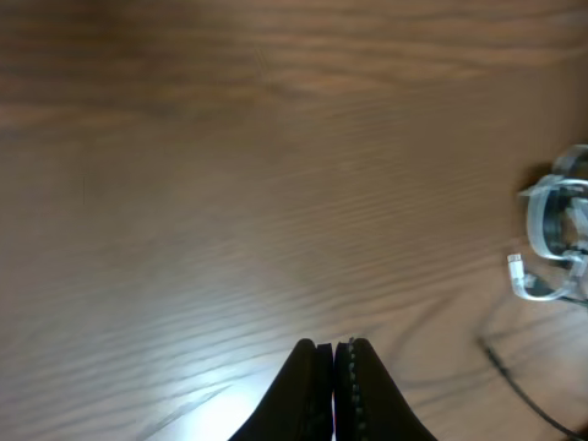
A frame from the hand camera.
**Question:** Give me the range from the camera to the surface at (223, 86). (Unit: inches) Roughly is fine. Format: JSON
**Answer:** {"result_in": 11}

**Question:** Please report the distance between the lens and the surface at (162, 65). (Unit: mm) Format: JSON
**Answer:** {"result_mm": 259}

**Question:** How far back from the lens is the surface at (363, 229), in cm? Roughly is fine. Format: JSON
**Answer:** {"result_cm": 30}

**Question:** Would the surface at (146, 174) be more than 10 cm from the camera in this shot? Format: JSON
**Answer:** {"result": true}

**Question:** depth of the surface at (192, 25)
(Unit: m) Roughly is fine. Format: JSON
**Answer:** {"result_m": 0.26}

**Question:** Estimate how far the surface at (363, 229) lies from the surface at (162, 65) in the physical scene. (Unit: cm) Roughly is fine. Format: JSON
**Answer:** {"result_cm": 18}

